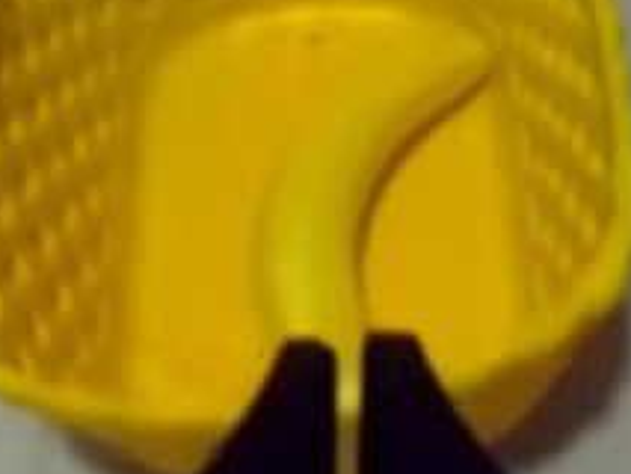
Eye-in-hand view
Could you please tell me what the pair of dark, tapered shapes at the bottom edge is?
The gripper's fingers
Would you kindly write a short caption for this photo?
A gripper reaches toward a banana in a yellow basket.
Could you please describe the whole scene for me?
A yellow basket with textured, woven-looking sides sits on a pale surface, and a curved yellow banana lies inside it. Two dark gripper fingers reach in from the bottom of the view, close to the banana's near end. The picture is rather blurry.
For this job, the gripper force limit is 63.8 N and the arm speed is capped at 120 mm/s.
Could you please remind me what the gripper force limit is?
63.8 N
Judging from the image, how far is the spot at (x=48, y=146) from the curved yellow toy banana near (x=356, y=179)? In cm, please. Number only.
10.2
i need the depth for the curved yellow toy banana near (x=356, y=179)
In cm, please. Number only.
38.4
